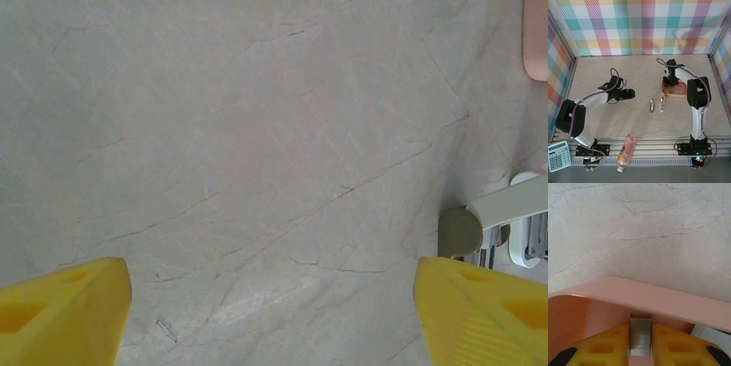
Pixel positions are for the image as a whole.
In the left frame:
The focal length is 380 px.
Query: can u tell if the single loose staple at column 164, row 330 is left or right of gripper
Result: left
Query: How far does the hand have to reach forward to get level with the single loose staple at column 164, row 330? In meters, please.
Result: 0.032
